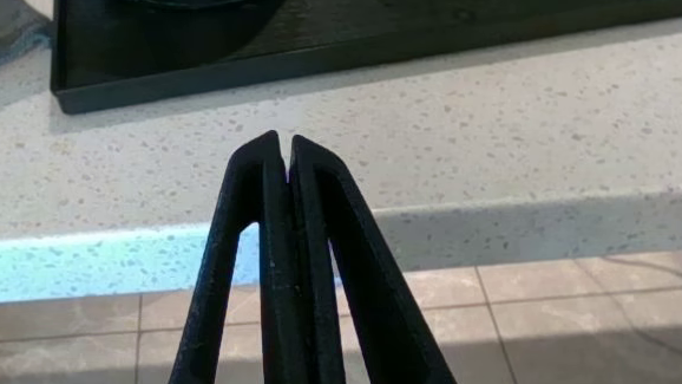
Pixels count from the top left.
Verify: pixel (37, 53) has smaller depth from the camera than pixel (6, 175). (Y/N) N
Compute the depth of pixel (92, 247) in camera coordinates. Around 32.9 cm
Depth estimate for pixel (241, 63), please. Around 39.0 cm
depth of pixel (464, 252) Around 35.8 cm
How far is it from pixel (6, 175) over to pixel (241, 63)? Around 13.0 cm
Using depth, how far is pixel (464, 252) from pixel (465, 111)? Around 7.4 cm
